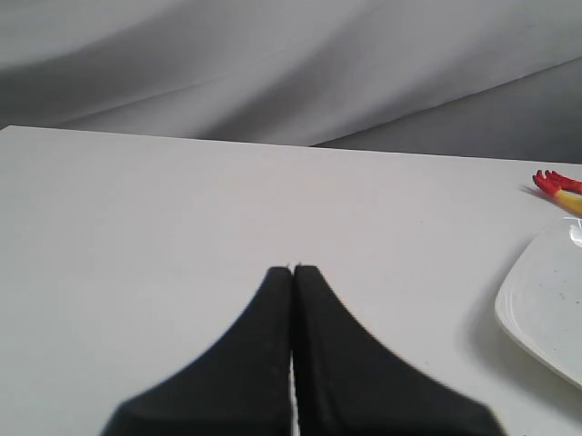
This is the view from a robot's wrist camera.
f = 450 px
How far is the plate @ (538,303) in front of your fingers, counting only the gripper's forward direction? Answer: around 23.0 centimeters
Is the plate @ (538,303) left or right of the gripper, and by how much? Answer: right: 21.2 centimeters
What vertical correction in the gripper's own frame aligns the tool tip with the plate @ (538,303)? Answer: down: 14.9 centimeters
